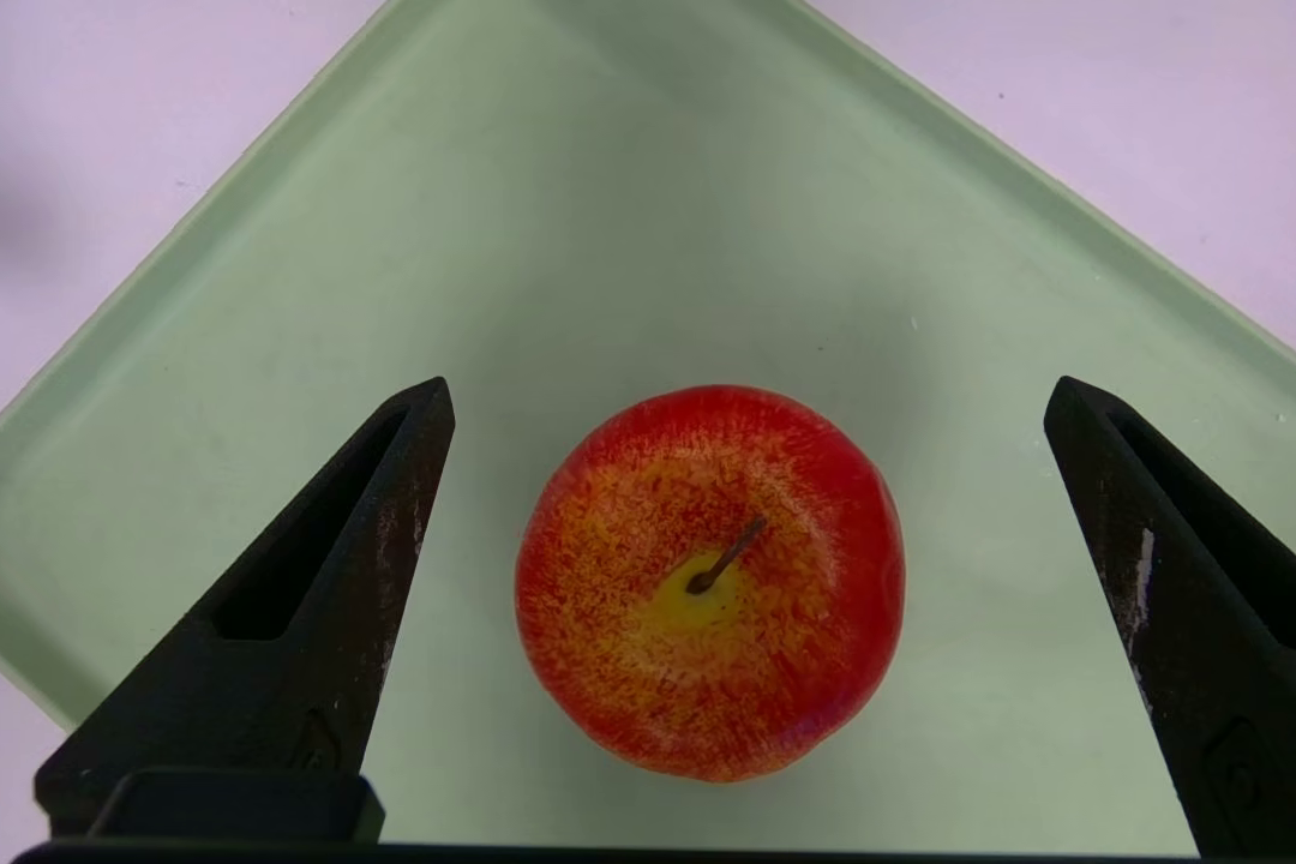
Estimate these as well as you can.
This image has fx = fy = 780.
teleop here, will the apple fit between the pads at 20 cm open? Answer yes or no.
Yes.
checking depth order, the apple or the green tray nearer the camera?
apple
